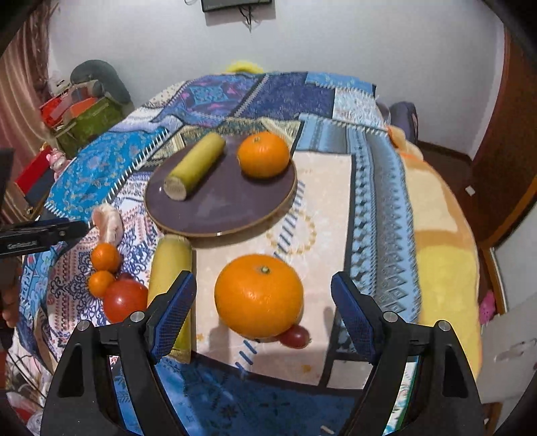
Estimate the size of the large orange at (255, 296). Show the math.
True size ≈ 6.5 cm
Edges: (213, 296), (304, 298)
Size in the image = √((304 - 213)² + (298 - 296)²) = 91 px
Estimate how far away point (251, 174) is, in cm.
24.5
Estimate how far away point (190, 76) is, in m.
1.073
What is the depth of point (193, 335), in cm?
14.9
